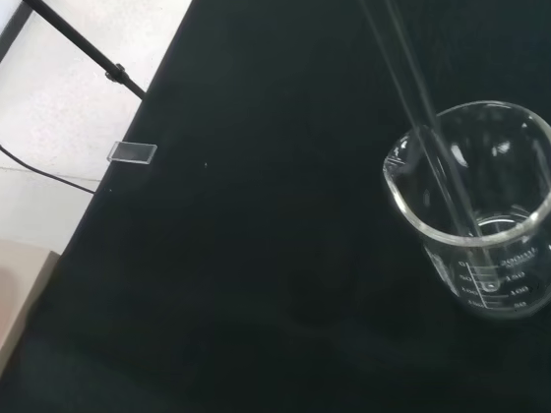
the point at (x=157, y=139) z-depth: 494 mm
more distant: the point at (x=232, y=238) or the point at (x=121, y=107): The point at (x=121, y=107)
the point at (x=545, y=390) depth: 287 mm
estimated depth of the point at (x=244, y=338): 370 mm
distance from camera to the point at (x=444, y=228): 310 mm
